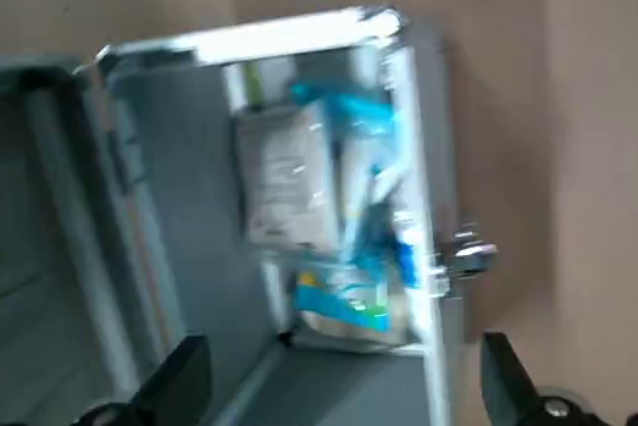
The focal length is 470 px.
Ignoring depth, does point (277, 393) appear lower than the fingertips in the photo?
yes
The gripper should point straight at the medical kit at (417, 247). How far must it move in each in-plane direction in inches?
right 1.1 and up 0.5
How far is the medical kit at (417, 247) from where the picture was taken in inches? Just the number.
8.7
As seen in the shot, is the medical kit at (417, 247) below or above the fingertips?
above
